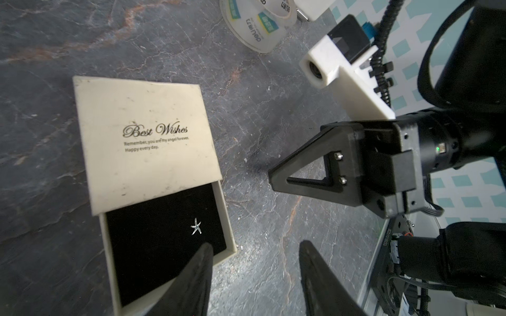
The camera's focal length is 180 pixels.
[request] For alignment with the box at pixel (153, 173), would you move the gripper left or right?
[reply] left
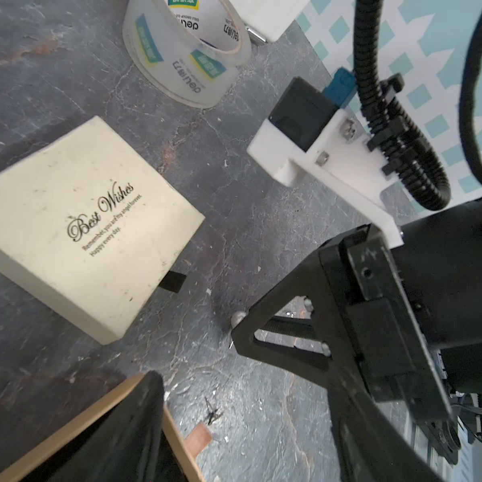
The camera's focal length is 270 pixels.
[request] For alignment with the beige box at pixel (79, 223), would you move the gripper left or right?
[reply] left
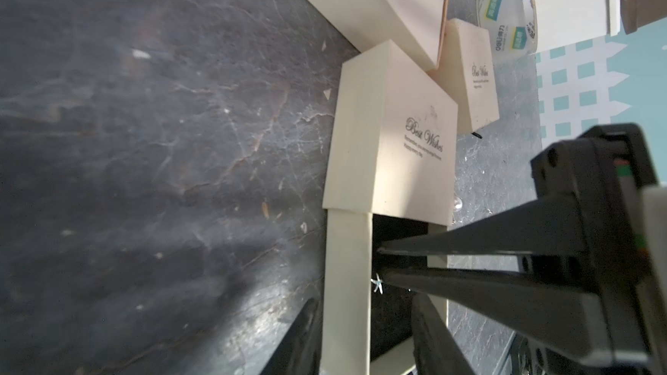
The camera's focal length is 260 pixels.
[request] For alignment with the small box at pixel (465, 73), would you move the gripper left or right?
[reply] right
